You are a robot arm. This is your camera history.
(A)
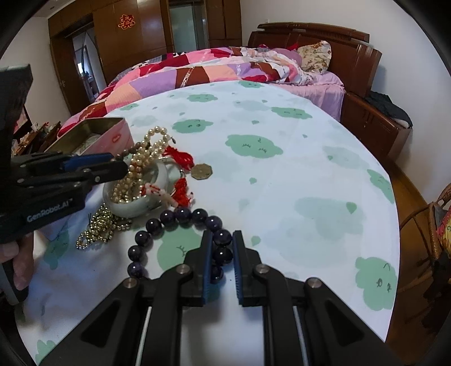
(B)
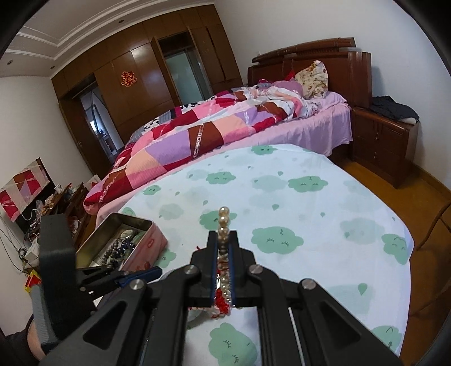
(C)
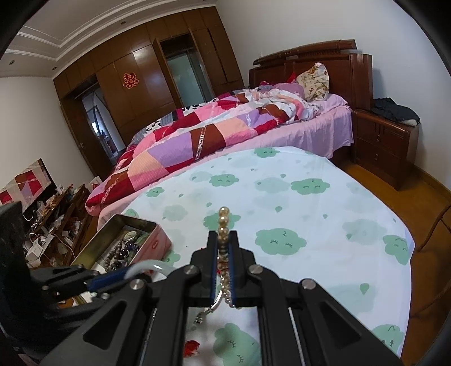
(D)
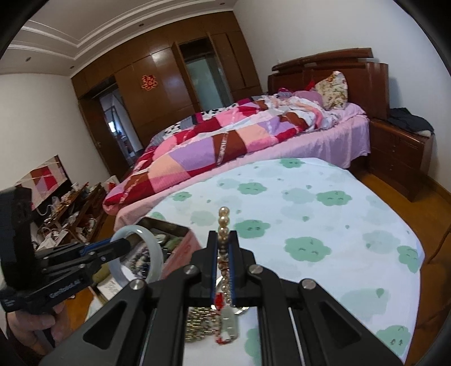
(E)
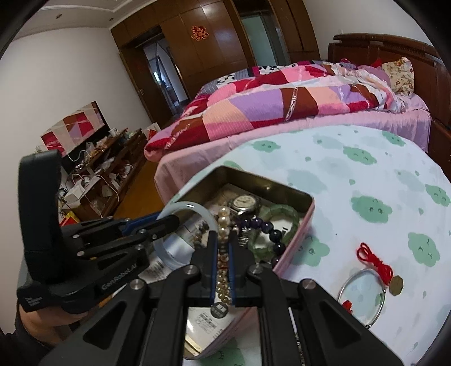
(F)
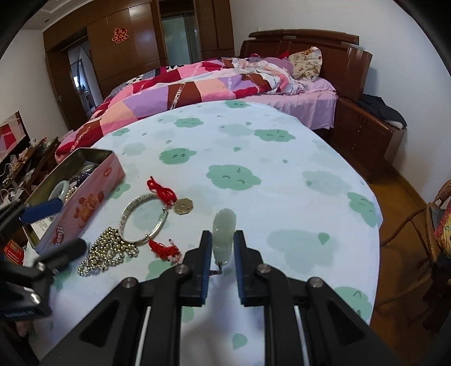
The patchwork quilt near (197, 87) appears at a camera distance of 82.9 cm.
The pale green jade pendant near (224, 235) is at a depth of 12.1 cm.
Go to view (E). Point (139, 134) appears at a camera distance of 206.4 cm.
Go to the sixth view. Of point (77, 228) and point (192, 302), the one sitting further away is point (77, 228).
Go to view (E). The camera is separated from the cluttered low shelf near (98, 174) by 134.3 cm.
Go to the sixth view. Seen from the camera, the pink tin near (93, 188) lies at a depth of 19.9 cm.
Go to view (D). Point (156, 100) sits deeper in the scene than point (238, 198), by 236.9 cm.
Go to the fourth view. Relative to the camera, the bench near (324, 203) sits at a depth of 27.1 cm.
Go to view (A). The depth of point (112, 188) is 14.9 cm.
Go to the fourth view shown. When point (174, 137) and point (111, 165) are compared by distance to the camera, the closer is point (174, 137).
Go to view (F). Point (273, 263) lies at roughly 13.7 cm from the camera.
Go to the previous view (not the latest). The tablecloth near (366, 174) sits 19.7 cm from the camera.
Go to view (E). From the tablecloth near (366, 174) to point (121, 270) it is 32.4 cm.
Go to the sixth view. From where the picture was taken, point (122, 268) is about 14.6 cm away.
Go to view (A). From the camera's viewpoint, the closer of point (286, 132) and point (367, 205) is point (367, 205).
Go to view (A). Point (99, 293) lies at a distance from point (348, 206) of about 23.2 cm.
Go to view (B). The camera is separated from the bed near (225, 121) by 96.9 cm.
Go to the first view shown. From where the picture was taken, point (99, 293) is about 9.8 cm away.
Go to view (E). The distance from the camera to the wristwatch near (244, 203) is 22.4 cm.
